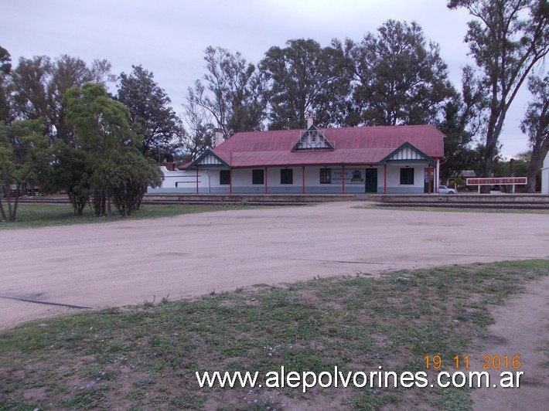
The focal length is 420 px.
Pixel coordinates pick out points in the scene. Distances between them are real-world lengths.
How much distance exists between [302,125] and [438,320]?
2029 inches

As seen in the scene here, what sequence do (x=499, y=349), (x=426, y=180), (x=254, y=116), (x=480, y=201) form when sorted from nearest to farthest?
(x=499, y=349) → (x=480, y=201) → (x=426, y=180) → (x=254, y=116)

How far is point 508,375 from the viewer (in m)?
3.81

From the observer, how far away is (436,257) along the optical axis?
9195 millimetres

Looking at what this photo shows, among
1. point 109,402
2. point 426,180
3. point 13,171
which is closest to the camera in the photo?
point 109,402

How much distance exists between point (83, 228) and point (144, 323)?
546 inches

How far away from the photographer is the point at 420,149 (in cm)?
3575

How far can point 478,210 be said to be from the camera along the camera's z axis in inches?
877

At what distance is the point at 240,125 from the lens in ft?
187

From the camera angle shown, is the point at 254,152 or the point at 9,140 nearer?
the point at 9,140

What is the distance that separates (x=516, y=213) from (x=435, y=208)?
14.2 feet

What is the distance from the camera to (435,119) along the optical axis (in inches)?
2045

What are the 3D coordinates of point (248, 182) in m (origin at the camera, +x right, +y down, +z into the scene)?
(-2.40, -2.12, 39.28)

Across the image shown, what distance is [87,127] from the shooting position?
22.6 meters

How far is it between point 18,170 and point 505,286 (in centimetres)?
2261

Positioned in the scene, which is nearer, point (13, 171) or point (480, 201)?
point (13, 171)

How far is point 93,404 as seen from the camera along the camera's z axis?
3.30 metres

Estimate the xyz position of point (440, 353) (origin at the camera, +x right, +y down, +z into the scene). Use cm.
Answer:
(162, 144, 413)

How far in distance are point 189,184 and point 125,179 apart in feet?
69.7

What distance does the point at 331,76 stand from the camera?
56.1 m

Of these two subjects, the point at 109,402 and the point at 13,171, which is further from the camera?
the point at 13,171

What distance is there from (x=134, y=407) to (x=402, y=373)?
7.48ft

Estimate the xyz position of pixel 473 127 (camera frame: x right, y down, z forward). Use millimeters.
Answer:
(23593, -9300, 50188)
